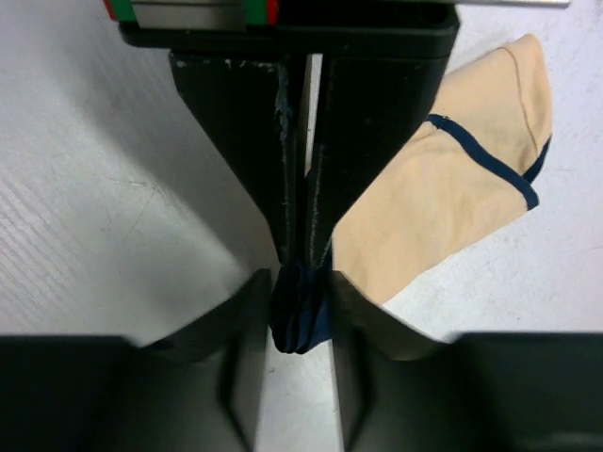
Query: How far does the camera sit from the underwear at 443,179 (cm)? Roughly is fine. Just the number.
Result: 19
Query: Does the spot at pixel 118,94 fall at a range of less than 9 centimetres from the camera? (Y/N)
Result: N
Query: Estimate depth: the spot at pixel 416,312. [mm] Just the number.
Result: 219
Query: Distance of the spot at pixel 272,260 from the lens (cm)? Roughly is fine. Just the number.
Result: 17
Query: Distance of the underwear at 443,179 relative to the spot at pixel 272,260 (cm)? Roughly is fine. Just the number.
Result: 10
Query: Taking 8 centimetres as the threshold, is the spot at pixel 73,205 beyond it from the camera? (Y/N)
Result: Y
